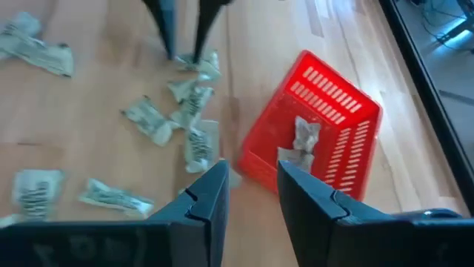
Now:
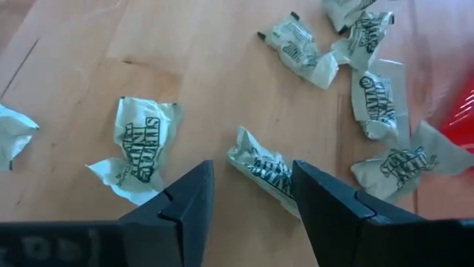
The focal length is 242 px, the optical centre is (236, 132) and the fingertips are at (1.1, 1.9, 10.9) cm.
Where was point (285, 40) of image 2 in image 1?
[138, 116]
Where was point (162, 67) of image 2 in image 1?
[49, 145]
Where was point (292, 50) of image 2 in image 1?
[143, 122]
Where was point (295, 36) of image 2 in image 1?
[144, 113]
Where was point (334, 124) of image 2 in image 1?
[173, 166]
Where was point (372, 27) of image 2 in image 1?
[197, 101]
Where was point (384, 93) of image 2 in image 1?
[203, 142]
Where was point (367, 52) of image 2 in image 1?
[193, 117]
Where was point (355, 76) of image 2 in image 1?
[186, 133]
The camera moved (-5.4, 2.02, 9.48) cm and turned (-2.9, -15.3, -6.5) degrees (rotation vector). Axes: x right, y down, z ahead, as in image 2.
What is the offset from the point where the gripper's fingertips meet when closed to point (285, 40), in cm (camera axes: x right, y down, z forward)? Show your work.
Same point in image 1: (138, 116)
Lens distortion: small
Without the rotation = (138, 116) rotated by (2.9, 15.3, 6.5) degrees = (210, 98)
Shift in x = 210 - 285 = -75 px
Pixels from centre = 210 - 236 = -26 px
Depth = (focal length * move right - pixels from centre * move ahead) / shift = (242 * (-5.4) - (-26) * 9.48) / (-75) = (-1306.8 - (-246.48)) / (-75) = -1060.32 / (-75) = 14.1 cm
Right of the camera = (x - centre x) * depth / focal length = (285 - 236) * 14.1 / 242 = 2.9 cm
Down from the camera = (y - centre y) * depth / focal length = (40 - 132) * 14.1 / 242 = -5.4 cm
From the fingertips = (right, down, depth) - fingertips = (2.9, -5.4, 14.1) - (1.1, 1.9, 10.9) = (1.8, -7.3, 3.2) cm
Between the fingers? no
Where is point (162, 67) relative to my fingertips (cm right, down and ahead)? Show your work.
Same point in image 1: (49, 145)
Lens distortion: small
Without the rotation = (49, 145) rotated by (2.9, 15.3, 6.5) degrees = (137, 117)
Shift in y = 117 - 67 = 50 px
Pixels from centre = 117 - 132 = -15 px
Depth = (focal length * move down - pixels from centre * move ahead) / shift = (242 * 2.02 - (-15) * 9.48) / 50 = (488.84 - (-142.2)) / 50 = 631.04 / 50 = 12.6 cm
Right of the camera = (x - centre x) * depth / focal length = (162 - 236) * 12.6 / 242 = -3.9 cm
Down from the camera = (y - centre y) * depth / focal length = (67 - 132) * 12.6 / 242 = -3.4 cm
From the fingertips = (right, down, depth) - fingertips = (-3.9, -3.4, 12.6) - (1.1, 1.9, 10.9) = (-5.0, -5.3, 1.7) cm
Between the fingers? no
